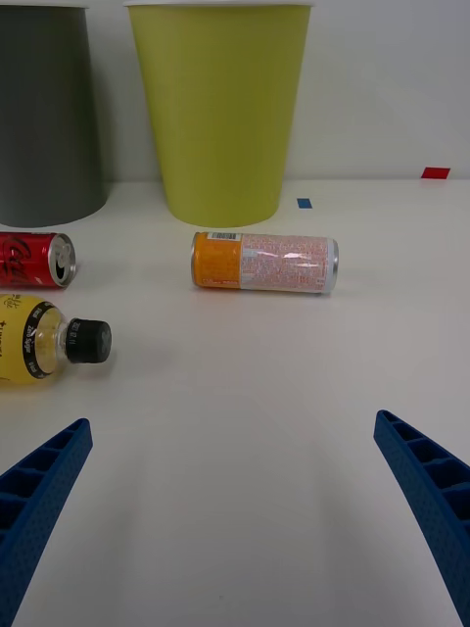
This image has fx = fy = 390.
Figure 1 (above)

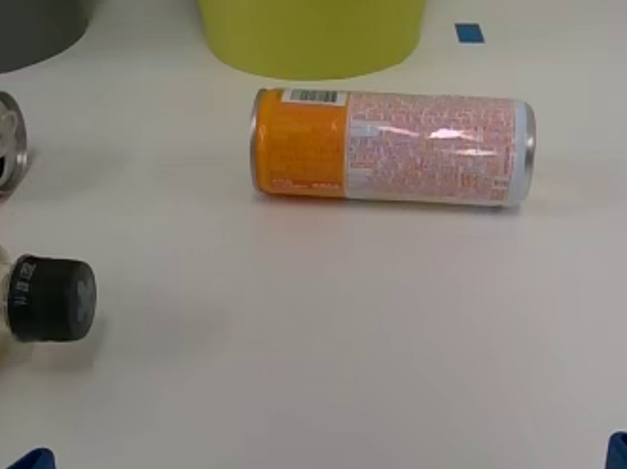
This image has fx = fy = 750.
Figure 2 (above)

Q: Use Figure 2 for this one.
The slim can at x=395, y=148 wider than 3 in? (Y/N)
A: N
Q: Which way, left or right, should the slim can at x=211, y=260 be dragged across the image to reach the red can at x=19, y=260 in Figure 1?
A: left
